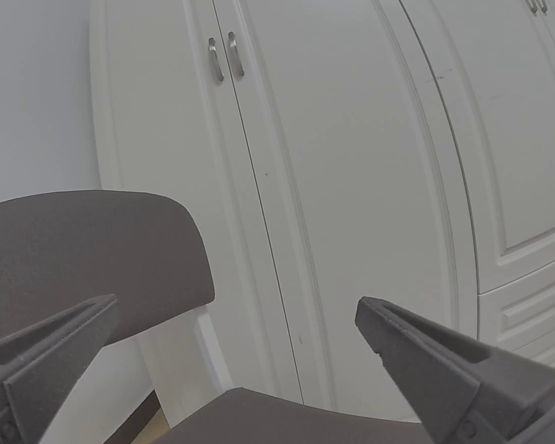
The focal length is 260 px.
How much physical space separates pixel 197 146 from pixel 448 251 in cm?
54.4

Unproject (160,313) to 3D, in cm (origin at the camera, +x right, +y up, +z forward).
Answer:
(-15.9, -13.3, 34.0)

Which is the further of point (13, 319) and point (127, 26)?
point (127, 26)

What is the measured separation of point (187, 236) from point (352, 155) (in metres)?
0.325

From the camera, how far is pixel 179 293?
0.369m

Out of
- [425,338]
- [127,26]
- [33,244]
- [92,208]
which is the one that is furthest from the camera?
[127,26]

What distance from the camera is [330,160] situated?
18.82 inches

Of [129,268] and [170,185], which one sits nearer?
[129,268]

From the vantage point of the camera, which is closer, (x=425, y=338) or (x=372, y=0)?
(x=425, y=338)

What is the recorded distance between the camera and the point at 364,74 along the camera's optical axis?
44.4cm

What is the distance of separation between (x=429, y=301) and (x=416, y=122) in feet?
1.138

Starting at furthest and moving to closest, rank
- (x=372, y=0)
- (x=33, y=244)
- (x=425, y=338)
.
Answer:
(x=372, y=0) > (x=33, y=244) > (x=425, y=338)

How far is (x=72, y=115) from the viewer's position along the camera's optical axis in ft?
2.100

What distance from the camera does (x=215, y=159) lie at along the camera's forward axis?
0.504m

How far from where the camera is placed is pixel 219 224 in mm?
524

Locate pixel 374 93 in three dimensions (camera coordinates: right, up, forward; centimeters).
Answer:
(19.0, 23.4, 44.8)

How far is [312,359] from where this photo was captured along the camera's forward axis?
54.5 cm

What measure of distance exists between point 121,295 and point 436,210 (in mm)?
537

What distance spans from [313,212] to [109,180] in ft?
1.575

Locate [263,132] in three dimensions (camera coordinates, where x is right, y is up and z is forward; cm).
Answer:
(-2.6, 17.1, 48.5)

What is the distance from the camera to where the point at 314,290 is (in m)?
0.520

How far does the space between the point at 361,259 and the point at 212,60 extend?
1.641 ft

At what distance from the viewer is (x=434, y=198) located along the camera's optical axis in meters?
0.464
